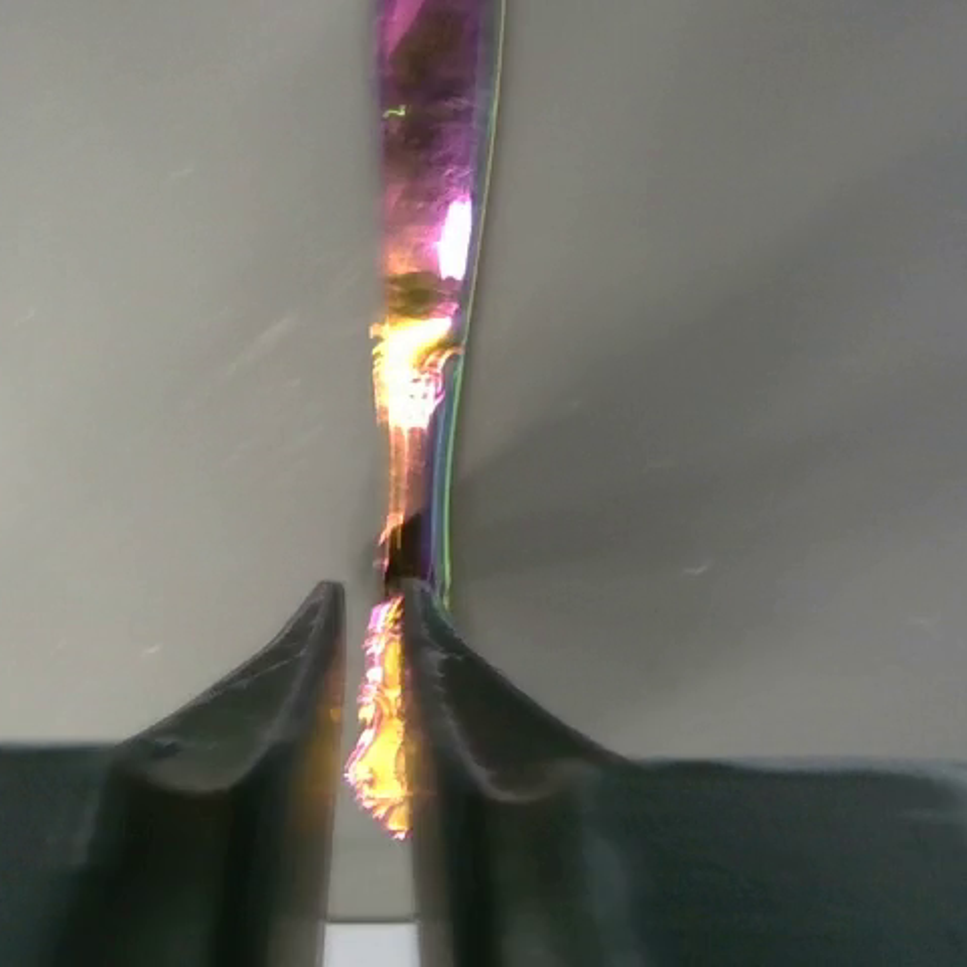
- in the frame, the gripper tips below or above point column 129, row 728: above
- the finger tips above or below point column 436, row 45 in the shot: below
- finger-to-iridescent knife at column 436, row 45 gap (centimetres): 9.3
